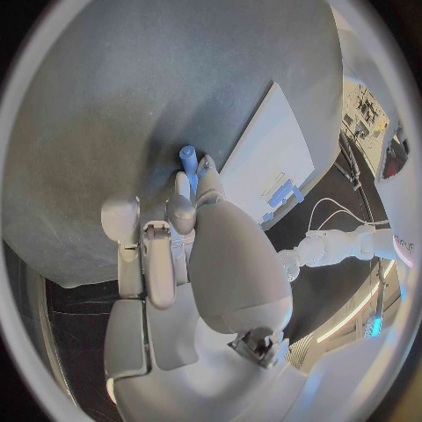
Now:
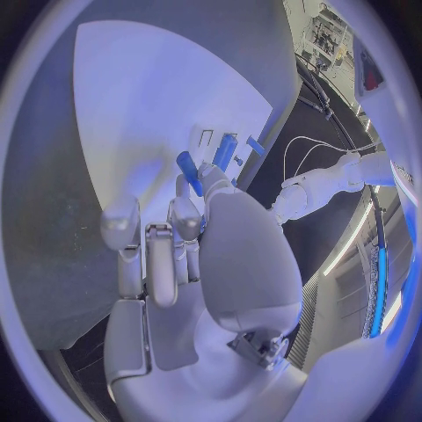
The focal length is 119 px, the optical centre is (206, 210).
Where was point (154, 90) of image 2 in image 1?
[276, 139]
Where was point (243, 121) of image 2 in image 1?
[296, 173]
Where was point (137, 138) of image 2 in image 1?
[257, 158]
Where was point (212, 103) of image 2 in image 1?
[289, 156]
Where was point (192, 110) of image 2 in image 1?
[281, 157]
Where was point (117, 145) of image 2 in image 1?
[250, 155]
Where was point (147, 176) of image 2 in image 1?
[245, 181]
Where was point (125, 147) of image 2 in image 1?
[251, 158]
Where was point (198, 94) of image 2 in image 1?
[287, 149]
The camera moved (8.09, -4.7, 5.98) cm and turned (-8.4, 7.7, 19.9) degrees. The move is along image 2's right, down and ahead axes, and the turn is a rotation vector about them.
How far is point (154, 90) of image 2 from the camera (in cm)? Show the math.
Same point in image 1: (276, 139)
Lens distortion: too large to triangulate
Depth ≈ 6.8 cm
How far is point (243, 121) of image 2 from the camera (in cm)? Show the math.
Same point in image 1: (296, 173)
Lens distortion: too large to triangulate
Depth ≈ 19.6 cm
